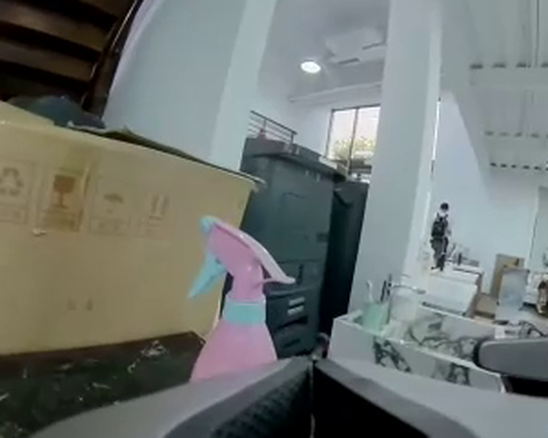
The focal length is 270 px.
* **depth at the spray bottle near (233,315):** 7.3 inches
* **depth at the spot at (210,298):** 18.5 inches
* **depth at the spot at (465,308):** 43.5 inches
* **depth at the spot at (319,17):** 174.9 inches
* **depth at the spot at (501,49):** 70.9 inches
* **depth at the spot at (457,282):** 66.0 inches
